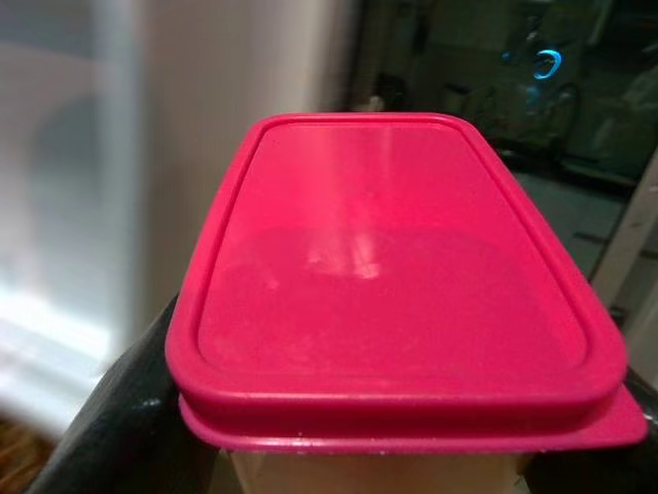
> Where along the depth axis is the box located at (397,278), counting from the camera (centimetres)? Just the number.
6
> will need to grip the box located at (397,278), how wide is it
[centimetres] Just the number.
6
